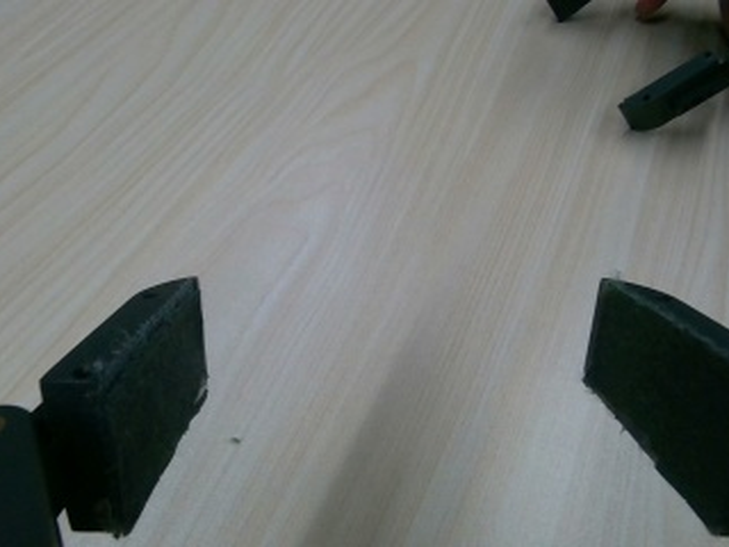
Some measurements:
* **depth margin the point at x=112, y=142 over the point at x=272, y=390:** 57 mm
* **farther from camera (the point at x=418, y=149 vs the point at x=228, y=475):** the point at x=418, y=149
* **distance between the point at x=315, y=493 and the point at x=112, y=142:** 184 mm
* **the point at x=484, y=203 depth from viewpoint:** 222 mm
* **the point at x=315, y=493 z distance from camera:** 158 mm
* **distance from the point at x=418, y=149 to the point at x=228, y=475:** 162 mm
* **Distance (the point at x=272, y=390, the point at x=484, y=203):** 122 mm
